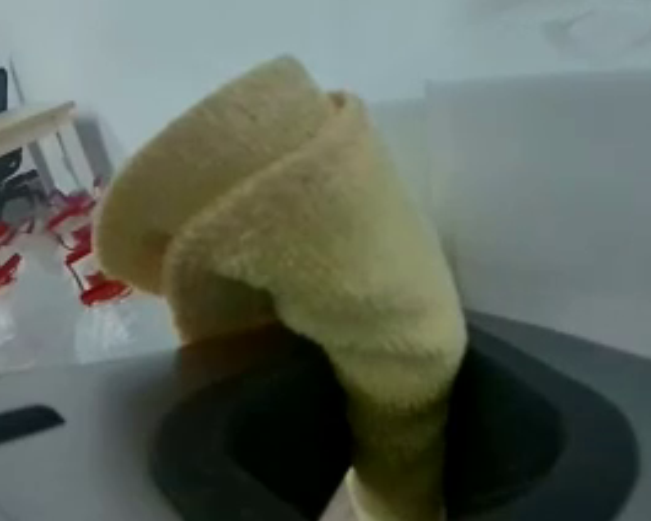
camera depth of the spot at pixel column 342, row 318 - 8.2 cm.
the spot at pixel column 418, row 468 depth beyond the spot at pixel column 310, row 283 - 2.4 cm.
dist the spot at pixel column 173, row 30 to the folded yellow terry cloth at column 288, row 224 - 68.8 cm.
